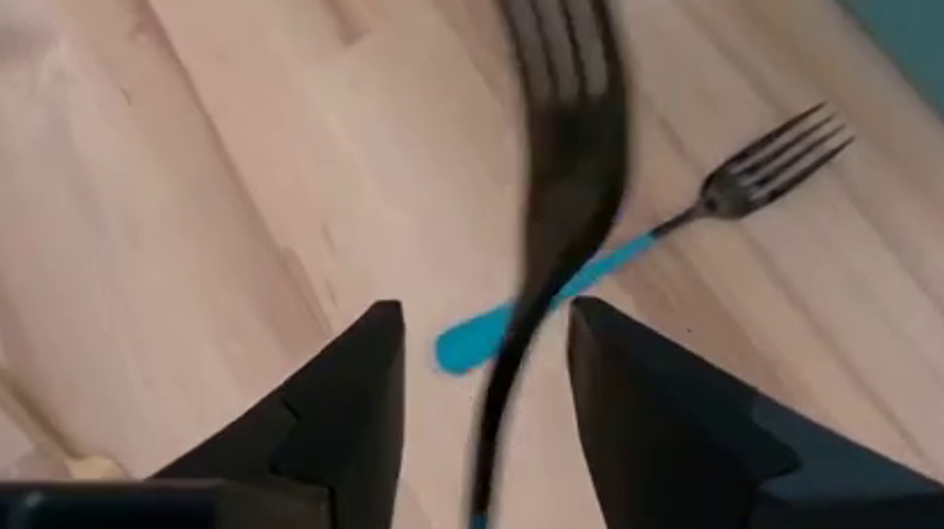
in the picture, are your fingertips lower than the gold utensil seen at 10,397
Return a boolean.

false

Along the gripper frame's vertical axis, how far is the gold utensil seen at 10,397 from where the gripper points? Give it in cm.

down 14.5 cm

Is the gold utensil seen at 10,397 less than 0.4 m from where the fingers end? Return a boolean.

true

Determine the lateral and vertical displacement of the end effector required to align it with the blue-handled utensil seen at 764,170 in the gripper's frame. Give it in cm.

right 11.9 cm, down 3.4 cm

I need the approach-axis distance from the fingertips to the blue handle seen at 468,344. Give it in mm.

158 mm

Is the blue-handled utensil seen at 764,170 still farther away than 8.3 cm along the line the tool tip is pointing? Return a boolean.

true

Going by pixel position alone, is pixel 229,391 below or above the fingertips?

below

